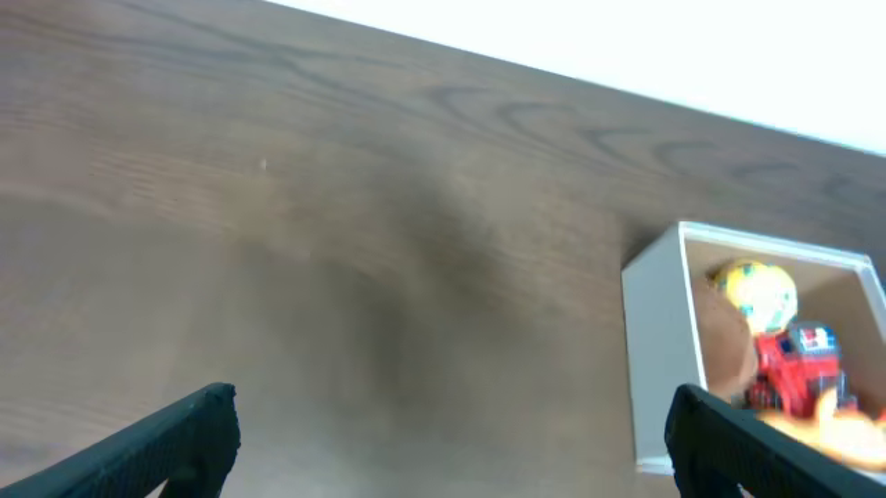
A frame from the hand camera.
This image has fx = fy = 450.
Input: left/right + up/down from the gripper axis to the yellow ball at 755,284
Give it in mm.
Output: Right: 267 mm / down: 125 mm.
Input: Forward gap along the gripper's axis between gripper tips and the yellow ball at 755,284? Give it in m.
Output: 0.265 m.
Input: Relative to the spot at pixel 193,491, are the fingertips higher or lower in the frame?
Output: Higher.
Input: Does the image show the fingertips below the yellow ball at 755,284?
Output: Yes.
